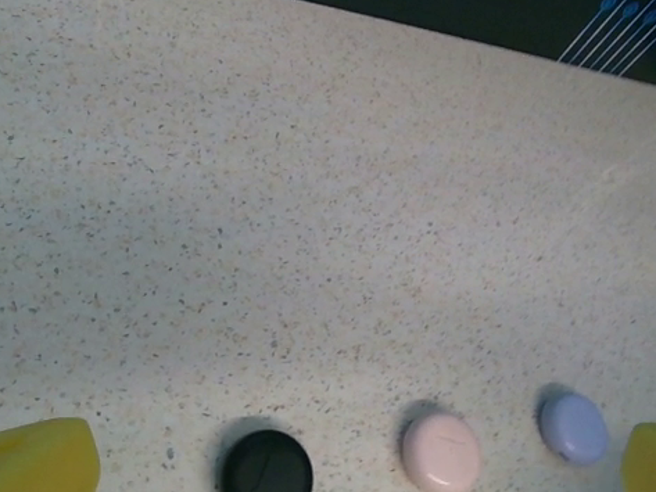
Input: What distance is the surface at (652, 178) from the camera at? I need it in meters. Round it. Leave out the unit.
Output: 0.60
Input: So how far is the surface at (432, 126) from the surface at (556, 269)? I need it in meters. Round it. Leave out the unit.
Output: 0.17
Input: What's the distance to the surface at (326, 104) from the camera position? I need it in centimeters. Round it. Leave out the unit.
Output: 46
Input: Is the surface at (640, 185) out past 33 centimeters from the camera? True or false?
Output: true
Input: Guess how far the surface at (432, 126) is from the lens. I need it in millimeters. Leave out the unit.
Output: 499
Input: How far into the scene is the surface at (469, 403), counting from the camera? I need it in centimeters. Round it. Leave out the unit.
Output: 36
